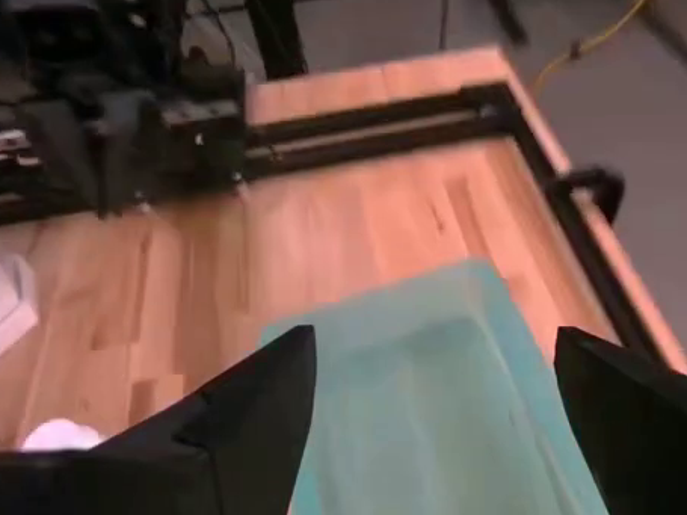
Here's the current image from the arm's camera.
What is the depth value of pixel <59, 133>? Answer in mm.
~297 millimetres
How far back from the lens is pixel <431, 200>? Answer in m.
~0.520 metres
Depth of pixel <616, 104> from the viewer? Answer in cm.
~193.7 centimetres
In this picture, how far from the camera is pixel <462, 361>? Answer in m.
~0.399 metres
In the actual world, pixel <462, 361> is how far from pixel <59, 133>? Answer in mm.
~322 millimetres
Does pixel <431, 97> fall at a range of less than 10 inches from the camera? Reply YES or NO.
NO
